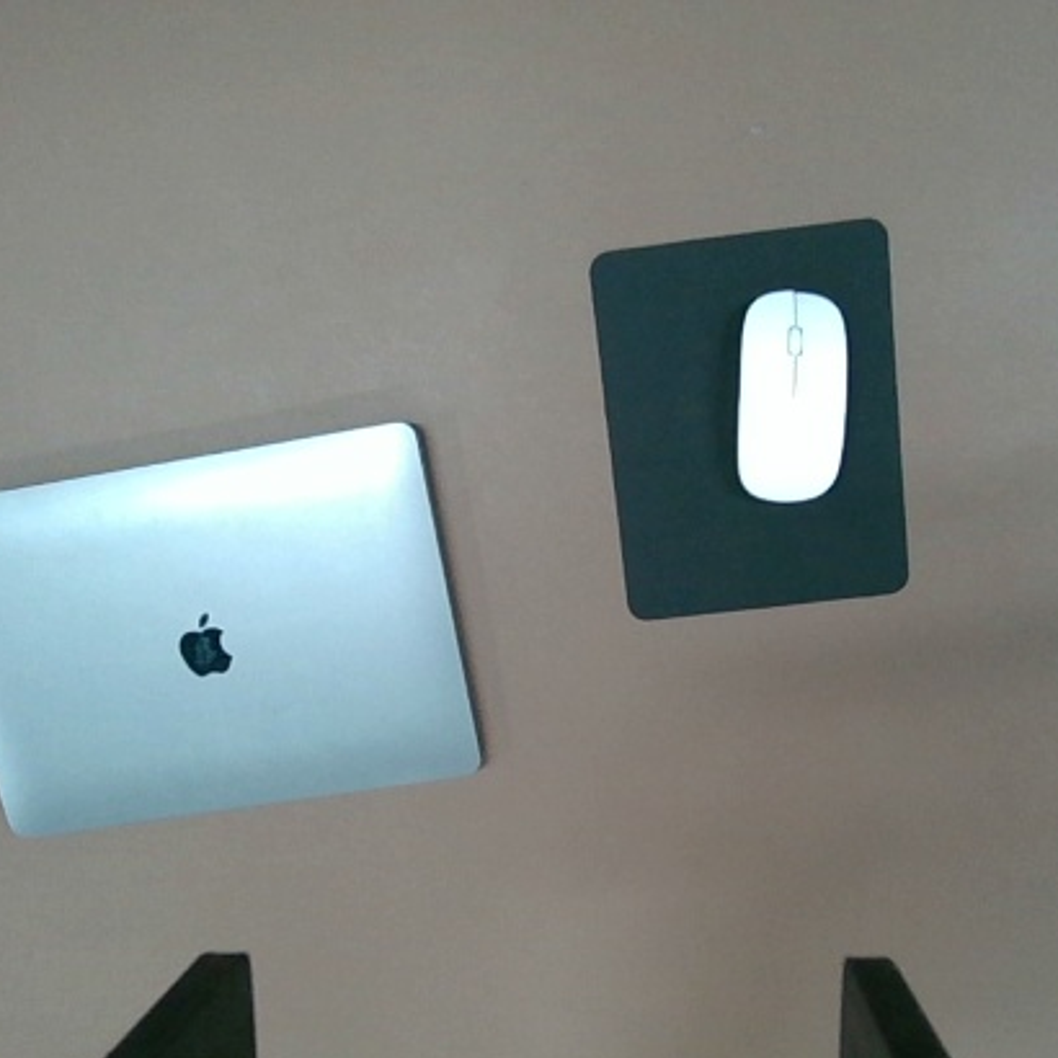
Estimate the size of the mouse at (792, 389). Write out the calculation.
True size ≈ 11.2 cm
Endpoints: (788, 502), (797, 293)
Size in pixels = sqrt((797 - 788)^2 + (502 - 293)^2) = 209 px
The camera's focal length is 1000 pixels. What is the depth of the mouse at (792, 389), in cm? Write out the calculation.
Distance from the camera = focal length * true size / size in pixels = 1000 * 11.2 / 209 = 53.6 cm
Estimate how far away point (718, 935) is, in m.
0.636
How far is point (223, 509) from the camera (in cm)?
57.8
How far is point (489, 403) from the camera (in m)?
0.571
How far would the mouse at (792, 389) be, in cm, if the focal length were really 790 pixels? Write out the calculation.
Distance from the camera = focal length * true size / size in pixels = 790 * 11.2 / 209 = 42.3 cm
